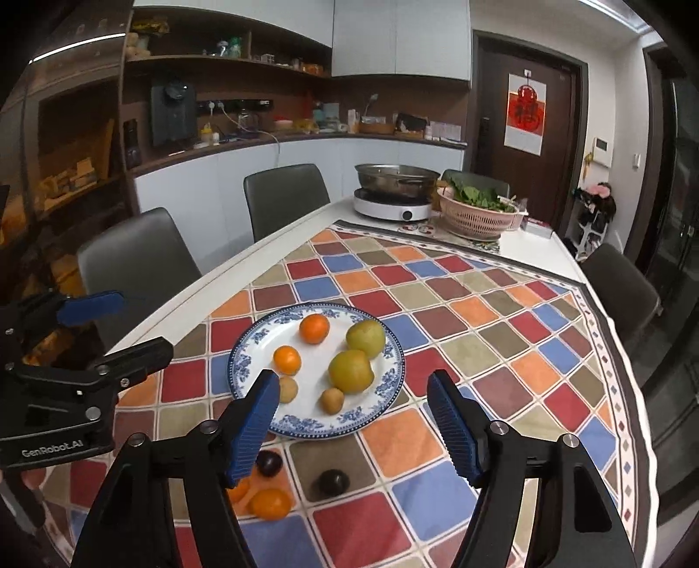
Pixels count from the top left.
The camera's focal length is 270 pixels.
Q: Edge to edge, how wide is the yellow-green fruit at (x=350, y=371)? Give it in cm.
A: approximately 4.5 cm
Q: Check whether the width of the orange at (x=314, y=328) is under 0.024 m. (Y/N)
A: N
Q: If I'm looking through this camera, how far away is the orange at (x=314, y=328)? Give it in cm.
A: approximately 33.5 cm
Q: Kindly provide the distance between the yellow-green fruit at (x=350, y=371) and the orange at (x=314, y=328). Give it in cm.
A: approximately 8.8 cm
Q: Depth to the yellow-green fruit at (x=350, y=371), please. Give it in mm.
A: approximately 271 mm
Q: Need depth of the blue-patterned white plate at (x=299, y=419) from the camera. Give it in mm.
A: approximately 255 mm
